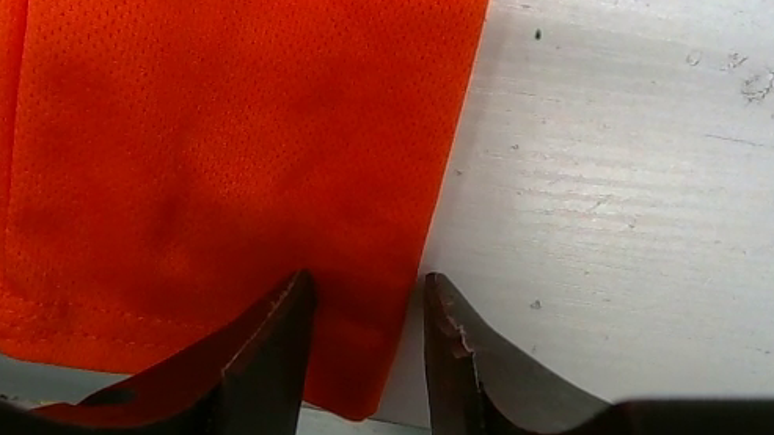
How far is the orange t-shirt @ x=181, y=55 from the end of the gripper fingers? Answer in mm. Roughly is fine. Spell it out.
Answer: sixty-seven millimetres
